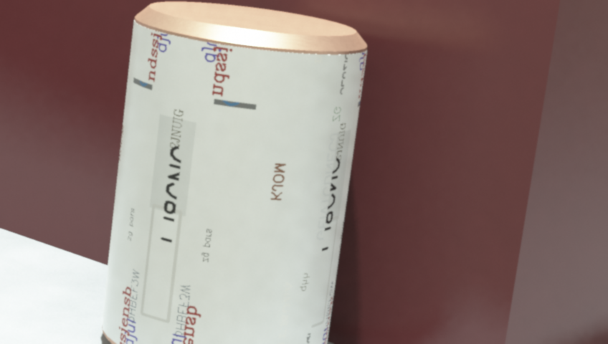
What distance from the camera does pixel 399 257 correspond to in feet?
1.715

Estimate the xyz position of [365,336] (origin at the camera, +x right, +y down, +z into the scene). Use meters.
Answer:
(0.021, 0.056, 0.534)

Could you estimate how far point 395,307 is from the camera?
52.5cm

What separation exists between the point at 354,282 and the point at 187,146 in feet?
0.306

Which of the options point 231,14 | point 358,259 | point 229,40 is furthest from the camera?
point 358,259

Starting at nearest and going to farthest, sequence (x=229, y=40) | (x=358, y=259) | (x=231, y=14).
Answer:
(x=229, y=40) → (x=231, y=14) → (x=358, y=259)

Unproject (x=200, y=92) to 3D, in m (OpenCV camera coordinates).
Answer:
(-0.031, -0.024, 0.467)

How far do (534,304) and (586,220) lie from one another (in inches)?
1.50

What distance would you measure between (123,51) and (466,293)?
0.545ft

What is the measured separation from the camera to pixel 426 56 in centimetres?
51.0

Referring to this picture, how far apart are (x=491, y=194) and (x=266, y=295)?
8.0 cm

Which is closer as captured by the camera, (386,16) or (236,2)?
(386,16)

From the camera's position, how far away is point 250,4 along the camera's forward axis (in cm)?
55.0

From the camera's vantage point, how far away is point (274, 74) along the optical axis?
46.5 centimetres

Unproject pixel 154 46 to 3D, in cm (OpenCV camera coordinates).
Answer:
(-4.5, -3.8, 47.6)

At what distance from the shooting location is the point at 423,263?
517 millimetres

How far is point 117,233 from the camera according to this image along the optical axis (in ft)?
1.631

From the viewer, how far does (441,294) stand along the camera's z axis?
1.688 feet

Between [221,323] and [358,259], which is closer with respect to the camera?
[221,323]

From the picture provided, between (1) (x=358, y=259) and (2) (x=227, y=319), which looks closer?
(2) (x=227, y=319)

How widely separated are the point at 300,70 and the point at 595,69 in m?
0.105

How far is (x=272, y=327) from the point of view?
0.485 meters
